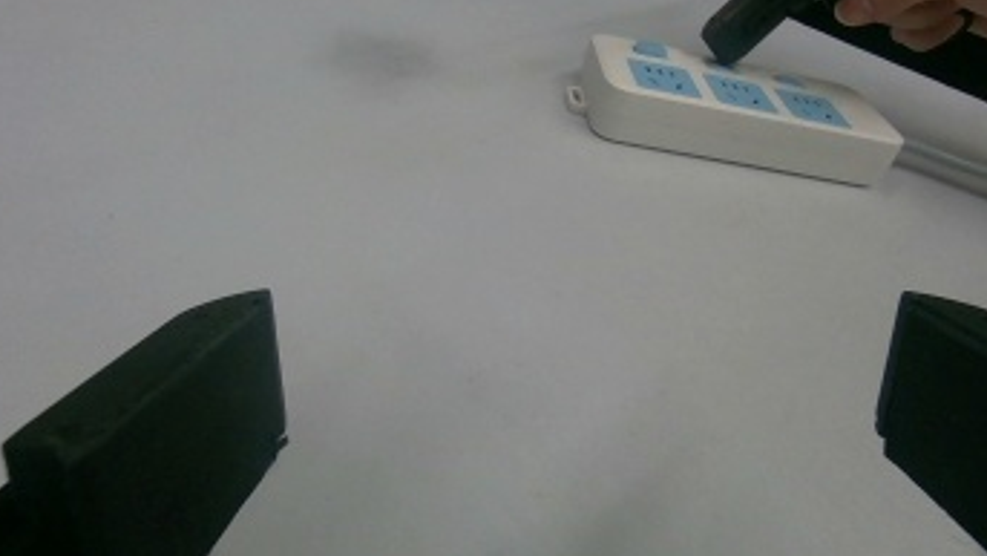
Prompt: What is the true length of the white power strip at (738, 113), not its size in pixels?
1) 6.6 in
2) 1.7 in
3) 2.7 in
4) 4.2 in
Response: 1

